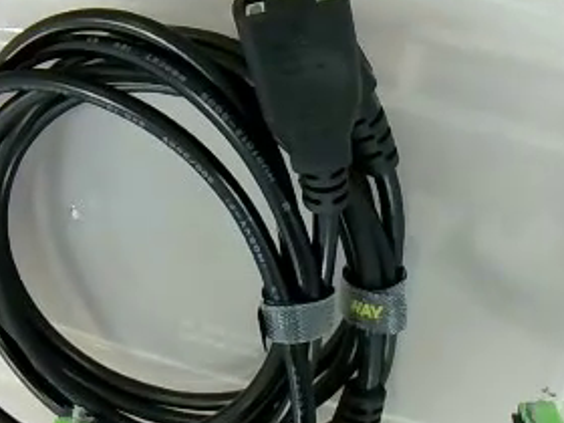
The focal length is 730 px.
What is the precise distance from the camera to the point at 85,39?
203 mm

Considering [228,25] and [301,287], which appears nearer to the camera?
[301,287]

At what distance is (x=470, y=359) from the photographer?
238 millimetres

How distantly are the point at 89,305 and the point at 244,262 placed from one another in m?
0.066

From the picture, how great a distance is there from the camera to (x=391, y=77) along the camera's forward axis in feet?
0.696

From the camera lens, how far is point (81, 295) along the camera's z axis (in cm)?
26.5

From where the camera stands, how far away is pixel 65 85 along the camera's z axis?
0.664 ft

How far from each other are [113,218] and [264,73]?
120 mm

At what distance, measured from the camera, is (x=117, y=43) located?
20.0 cm

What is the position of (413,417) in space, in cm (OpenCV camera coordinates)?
(4.7, 7.4, 25.2)

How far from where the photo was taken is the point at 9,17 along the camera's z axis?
23.2 cm

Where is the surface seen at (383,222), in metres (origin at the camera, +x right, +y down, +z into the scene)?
(0.028, 0.003, 0.201)

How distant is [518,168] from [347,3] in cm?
9.8

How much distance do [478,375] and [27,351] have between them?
0.159 metres

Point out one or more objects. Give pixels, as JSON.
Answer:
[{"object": "bin cable", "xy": [307, 111]}]

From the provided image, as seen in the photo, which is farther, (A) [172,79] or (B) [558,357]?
(B) [558,357]

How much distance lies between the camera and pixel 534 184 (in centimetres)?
21.4

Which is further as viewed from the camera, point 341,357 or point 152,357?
point 152,357
